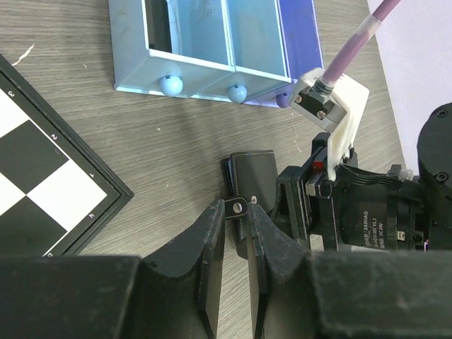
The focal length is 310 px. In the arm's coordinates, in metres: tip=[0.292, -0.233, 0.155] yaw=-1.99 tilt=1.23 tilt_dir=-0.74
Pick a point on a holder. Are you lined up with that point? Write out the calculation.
Holder: at (255, 173)
Going straight down, the gripper lands at: (122, 222)
Error right in the image: about 0.131 m
Error up in the image: about 0.057 m
Image right, in the arm's axes = (cos(yaw), sin(yaw)) = (cos(-1.99), sin(-1.99)) = (-0.407, -0.913)
Image up, in the arm's axes = (-sin(yaw), cos(yaw)) = (0.913, -0.407)
Move = error right * image right + error up * image up = 0.131 * (-0.407, -0.913) + 0.057 * (0.913, -0.407) = (-0.001, -0.143) m
New position = tip + move = (0.292, -0.233) + (-0.001, -0.143) = (0.291, -0.376) m
Length of the move = sqrt((-0.001)^2 + (-0.143)^2) = 0.143 m
Lined up (within 0.02 m)? 0.143 >= 0.02, so no
